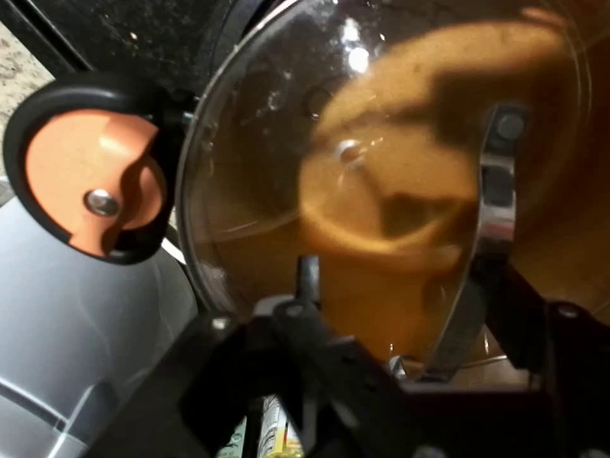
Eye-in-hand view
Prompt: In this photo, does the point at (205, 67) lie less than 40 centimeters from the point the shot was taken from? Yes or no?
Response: yes

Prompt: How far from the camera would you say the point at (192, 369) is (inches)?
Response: 3.9 inches

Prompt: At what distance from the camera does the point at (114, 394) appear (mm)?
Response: 314 millimeters

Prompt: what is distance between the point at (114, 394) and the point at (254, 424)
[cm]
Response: 25.0 centimeters

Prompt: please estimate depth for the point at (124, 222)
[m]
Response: 0.182 meters

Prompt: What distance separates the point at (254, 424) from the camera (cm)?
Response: 52.7 centimeters

